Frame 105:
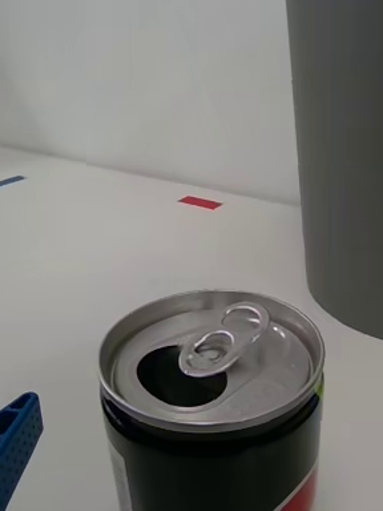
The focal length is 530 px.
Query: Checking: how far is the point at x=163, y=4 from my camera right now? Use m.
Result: Its depth is about 0.524 metres.
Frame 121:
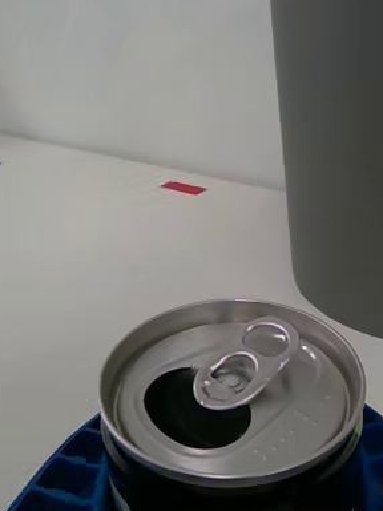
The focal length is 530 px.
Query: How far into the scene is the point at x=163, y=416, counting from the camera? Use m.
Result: 0.107 metres from the camera.
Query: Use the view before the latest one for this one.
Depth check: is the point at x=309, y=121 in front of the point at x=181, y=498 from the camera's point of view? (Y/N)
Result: N
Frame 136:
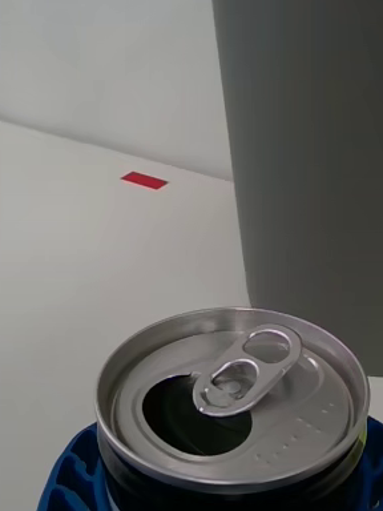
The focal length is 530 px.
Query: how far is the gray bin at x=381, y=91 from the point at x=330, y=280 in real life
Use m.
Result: Roughly 0.095 metres.
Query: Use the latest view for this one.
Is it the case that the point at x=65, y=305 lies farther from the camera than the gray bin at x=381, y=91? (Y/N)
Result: Y
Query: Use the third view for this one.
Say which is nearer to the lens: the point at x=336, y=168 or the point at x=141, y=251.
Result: That's the point at x=336, y=168.
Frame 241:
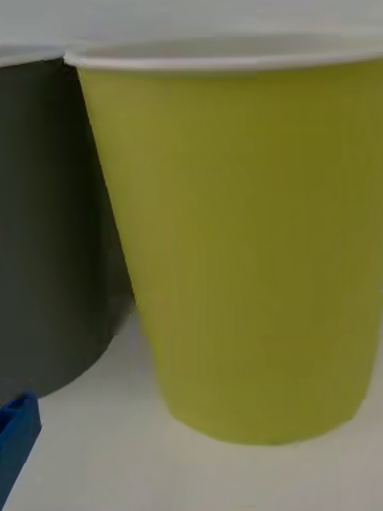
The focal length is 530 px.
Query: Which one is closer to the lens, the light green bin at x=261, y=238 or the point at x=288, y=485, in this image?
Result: The light green bin at x=261, y=238 is nearer.
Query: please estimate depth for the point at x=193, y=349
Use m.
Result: It's roughly 0.301 metres from the lens.
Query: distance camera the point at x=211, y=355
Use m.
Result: I'd estimate 0.297 metres.
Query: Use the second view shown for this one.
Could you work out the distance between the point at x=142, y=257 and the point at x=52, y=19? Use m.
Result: I get 0.360 metres.
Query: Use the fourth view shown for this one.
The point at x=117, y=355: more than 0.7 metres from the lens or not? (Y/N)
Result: N
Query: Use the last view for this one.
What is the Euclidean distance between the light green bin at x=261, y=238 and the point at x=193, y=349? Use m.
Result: Roughly 0.087 metres.
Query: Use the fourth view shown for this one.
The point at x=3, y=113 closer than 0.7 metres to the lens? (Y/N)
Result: Y
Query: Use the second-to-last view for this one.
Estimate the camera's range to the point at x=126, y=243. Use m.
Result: Estimated at 0.399 metres.
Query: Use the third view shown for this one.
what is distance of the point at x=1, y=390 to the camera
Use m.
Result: 0.281 metres from the camera.
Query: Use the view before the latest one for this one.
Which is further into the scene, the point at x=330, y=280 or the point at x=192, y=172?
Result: The point at x=192, y=172 is further away.
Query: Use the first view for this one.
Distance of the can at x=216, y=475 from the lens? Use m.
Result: 0.102 metres, roughly.
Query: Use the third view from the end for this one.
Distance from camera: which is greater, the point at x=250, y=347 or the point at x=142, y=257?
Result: The point at x=142, y=257 is deeper.
